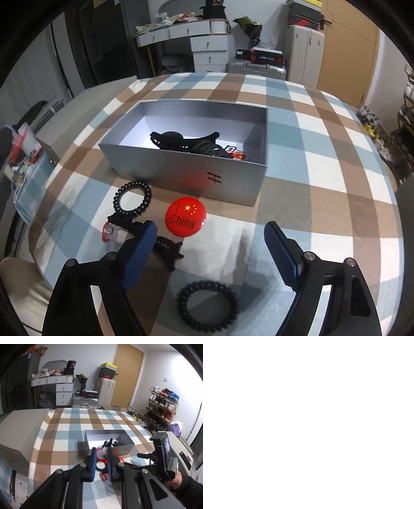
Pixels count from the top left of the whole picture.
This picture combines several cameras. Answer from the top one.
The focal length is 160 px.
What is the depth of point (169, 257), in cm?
12.8
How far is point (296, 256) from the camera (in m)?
0.068
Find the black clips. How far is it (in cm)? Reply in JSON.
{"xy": [186, 143], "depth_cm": 17.8}
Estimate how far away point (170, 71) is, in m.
1.418
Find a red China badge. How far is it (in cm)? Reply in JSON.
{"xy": [185, 216], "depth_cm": 15.4}
